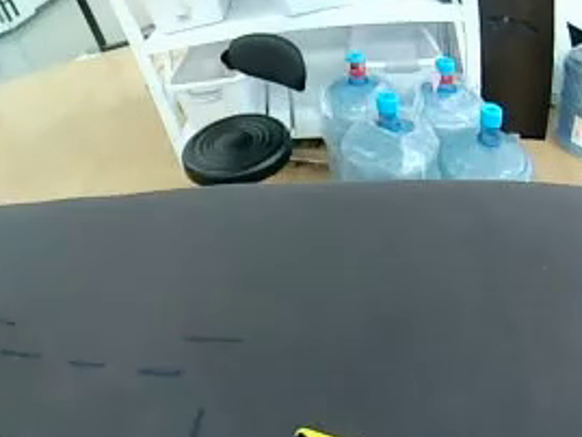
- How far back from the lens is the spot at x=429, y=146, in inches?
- about 43.8 inches
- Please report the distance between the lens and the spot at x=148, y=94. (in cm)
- about 253.0 centimeters
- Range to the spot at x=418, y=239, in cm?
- about 37.8 centimeters
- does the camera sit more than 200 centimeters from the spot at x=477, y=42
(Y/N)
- N
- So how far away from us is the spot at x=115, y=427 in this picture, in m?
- about 0.281 meters
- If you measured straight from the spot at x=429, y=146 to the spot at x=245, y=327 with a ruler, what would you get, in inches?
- about 35.8 inches
